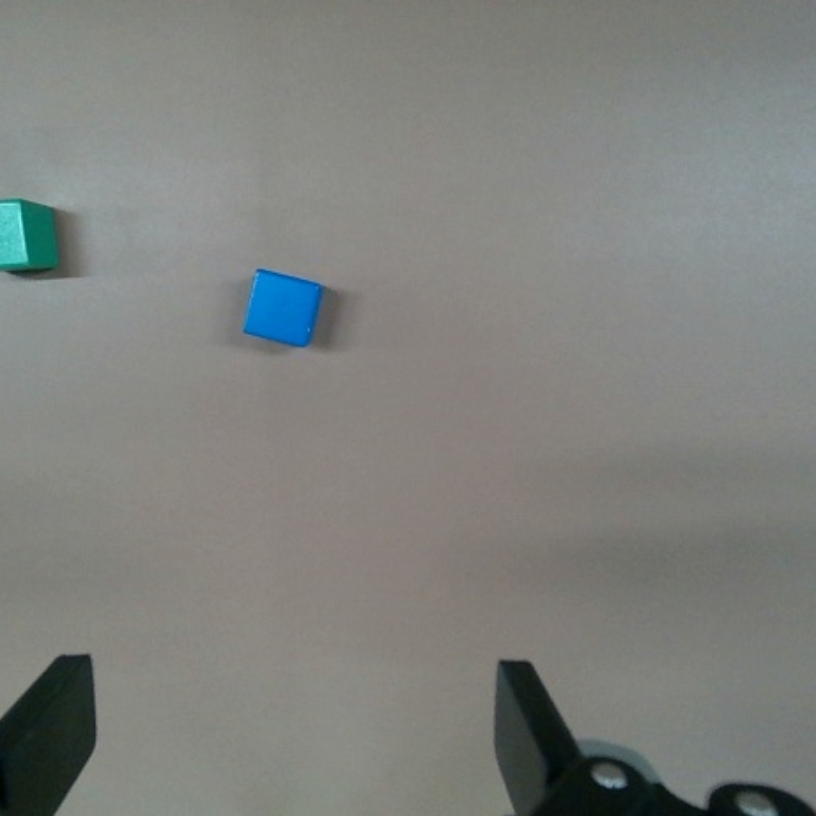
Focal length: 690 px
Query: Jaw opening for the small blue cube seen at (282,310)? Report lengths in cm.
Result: approx. 5.0 cm
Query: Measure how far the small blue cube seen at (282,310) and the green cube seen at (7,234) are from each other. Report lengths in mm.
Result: approx. 217 mm
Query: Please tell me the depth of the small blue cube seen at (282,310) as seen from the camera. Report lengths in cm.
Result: approx. 51.0 cm
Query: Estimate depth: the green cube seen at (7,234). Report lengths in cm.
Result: approx. 51.5 cm
